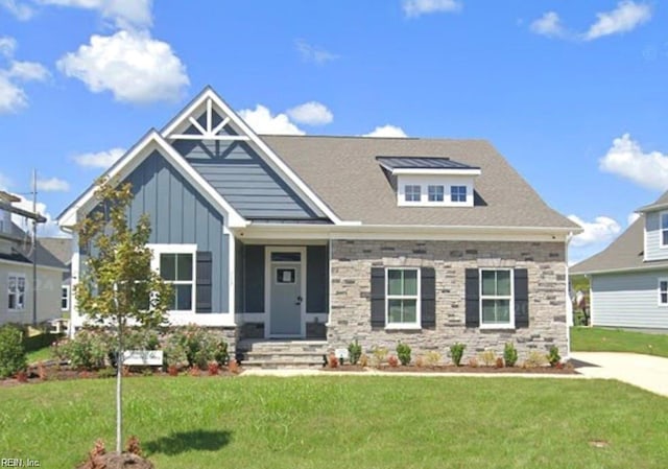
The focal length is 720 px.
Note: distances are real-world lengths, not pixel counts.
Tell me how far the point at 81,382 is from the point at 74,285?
5116 millimetres

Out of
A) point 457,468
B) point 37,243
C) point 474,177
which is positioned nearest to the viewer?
point 457,468

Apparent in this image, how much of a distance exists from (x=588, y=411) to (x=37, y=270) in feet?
89.6

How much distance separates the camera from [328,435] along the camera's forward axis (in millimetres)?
9289

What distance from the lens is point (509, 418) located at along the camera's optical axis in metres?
10.3

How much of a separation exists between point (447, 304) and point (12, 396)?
9703 millimetres

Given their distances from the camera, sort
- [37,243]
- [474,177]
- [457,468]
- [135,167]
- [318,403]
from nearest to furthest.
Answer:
1. [457,468]
2. [318,403]
3. [135,167]
4. [474,177]
5. [37,243]

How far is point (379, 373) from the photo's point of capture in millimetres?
15141

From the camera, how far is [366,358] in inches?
653

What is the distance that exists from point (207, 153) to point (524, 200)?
8.35 metres

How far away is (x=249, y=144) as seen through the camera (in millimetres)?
17719

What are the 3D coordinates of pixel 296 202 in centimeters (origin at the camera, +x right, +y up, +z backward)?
(-90, 79, -1752)

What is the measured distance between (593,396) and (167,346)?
8.68m

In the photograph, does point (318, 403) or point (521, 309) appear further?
point (521, 309)

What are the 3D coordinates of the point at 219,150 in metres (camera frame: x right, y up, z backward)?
(-2.84, 2.07, -17.81)

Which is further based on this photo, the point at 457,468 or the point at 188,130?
the point at 188,130

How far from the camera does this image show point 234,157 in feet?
58.2

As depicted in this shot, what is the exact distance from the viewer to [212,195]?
52.4ft

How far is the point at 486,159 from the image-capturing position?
21516mm

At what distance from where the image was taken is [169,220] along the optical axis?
1614 cm

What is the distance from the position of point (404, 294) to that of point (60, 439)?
9723 mm

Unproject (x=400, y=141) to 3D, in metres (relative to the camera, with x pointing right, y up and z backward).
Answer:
(2.06, 2.88, -22.25)
